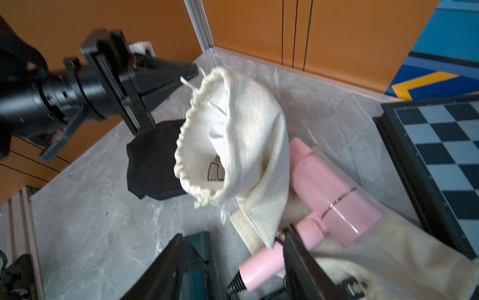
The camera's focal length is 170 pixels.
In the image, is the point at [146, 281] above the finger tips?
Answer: No.
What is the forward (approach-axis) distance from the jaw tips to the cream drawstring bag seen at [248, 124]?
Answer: 0.098 m.
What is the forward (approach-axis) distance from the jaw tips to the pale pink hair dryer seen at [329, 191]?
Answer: 0.116 m.
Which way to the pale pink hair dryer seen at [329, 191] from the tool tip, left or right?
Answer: Right.
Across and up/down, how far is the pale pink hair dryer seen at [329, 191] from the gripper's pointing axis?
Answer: 0.128 m right; 0.065 m down.
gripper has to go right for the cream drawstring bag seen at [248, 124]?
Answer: Yes.
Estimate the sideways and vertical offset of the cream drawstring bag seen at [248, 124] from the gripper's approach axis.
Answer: 0.013 m right; 0.030 m up.
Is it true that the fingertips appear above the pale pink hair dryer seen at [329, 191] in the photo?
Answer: No.
